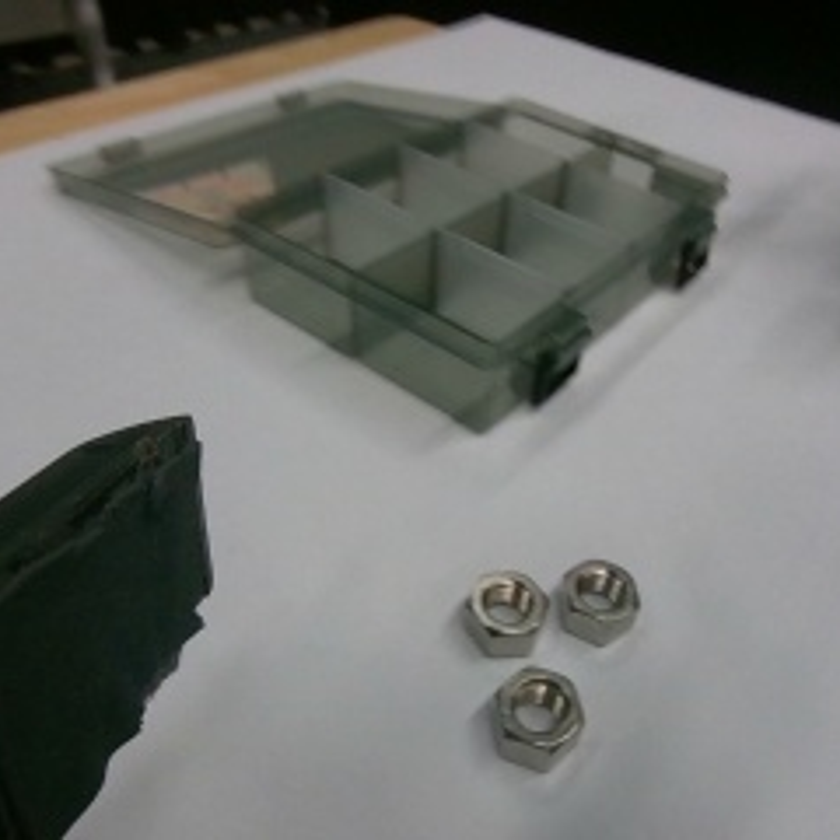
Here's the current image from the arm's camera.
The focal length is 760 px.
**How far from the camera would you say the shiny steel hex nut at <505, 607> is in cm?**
Looks like 22.2 centimetres.

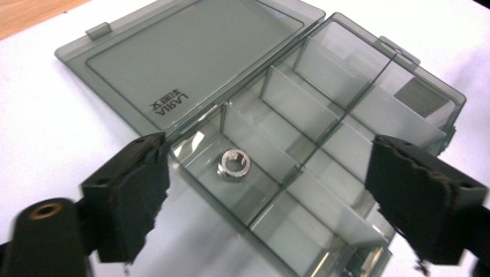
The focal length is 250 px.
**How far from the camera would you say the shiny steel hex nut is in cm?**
Looks like 18.6 centimetres.

